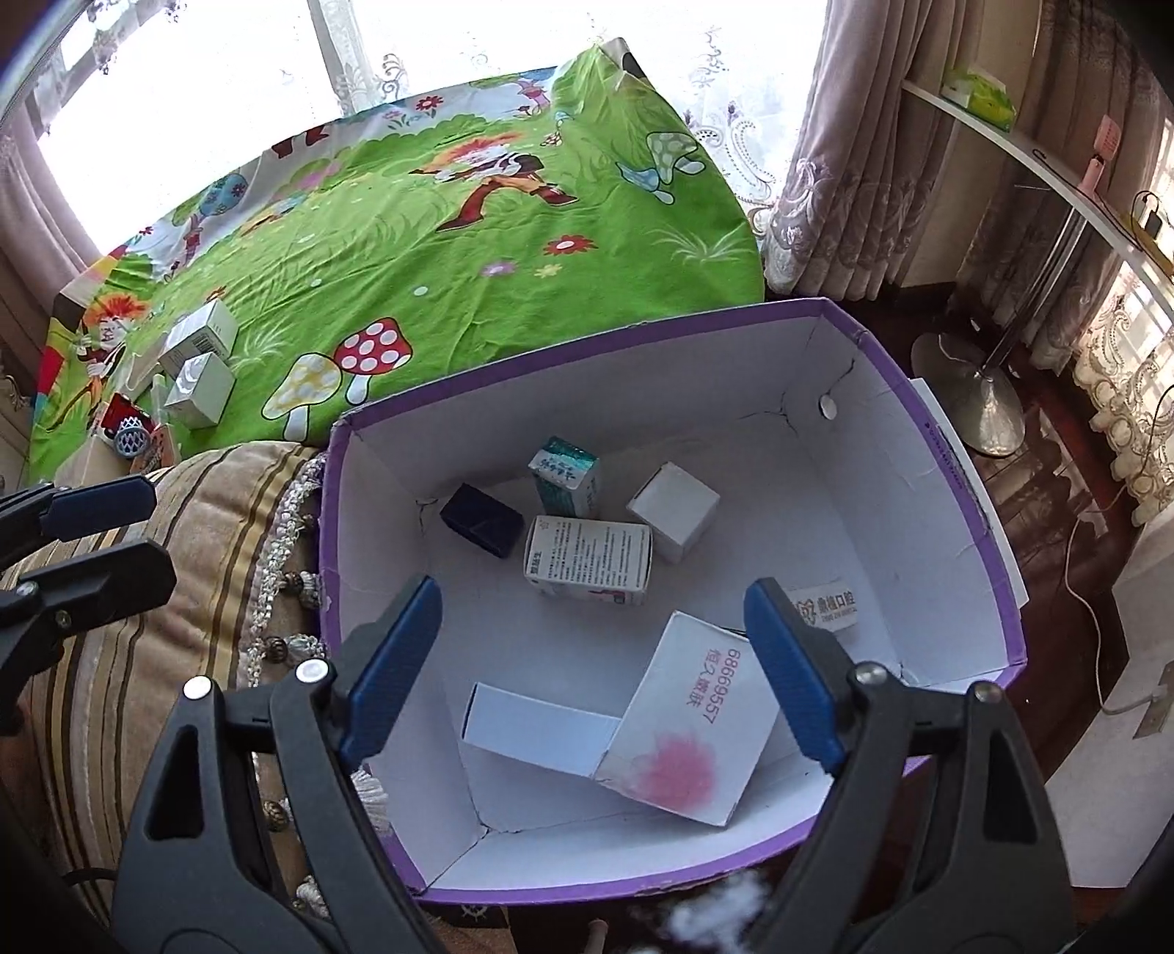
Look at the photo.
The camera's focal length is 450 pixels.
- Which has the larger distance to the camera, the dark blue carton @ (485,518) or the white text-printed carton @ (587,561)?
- the dark blue carton
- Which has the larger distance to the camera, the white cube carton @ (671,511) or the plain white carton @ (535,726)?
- the white cube carton
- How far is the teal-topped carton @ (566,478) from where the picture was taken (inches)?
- about 9.3in
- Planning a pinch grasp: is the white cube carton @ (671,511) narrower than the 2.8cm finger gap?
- no
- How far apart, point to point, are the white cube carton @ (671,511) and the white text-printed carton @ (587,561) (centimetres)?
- about 5.6cm
